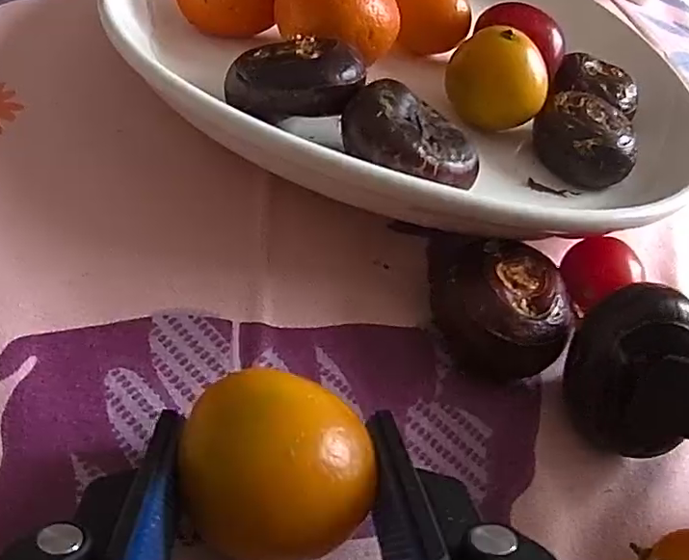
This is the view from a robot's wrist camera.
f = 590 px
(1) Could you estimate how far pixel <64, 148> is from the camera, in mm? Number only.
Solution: 175
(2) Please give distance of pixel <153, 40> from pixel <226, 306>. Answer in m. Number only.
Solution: 0.113
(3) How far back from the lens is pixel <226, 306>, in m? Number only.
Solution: 0.152
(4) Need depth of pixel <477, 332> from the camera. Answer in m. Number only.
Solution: 0.144
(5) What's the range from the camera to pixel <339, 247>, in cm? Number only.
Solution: 17.2
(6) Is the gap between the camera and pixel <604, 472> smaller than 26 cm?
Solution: Yep.
